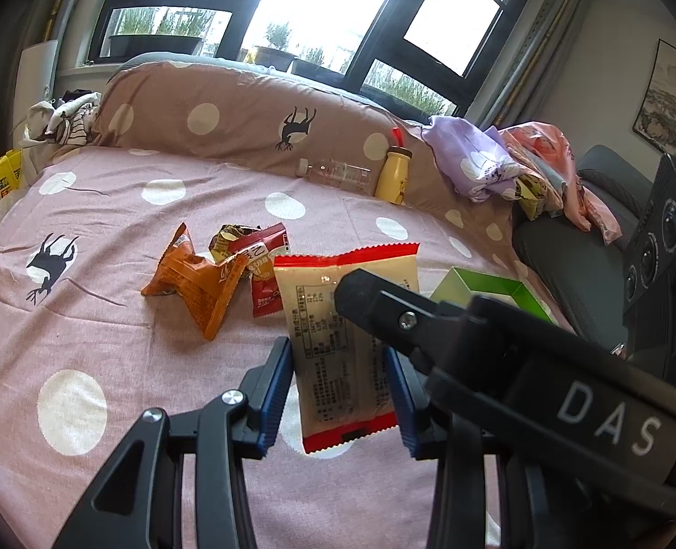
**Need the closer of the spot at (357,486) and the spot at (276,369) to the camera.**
spot at (276,369)

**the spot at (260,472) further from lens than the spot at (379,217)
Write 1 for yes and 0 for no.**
0

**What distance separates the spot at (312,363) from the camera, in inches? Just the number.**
4.4

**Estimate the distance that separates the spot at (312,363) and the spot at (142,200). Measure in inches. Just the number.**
13.5

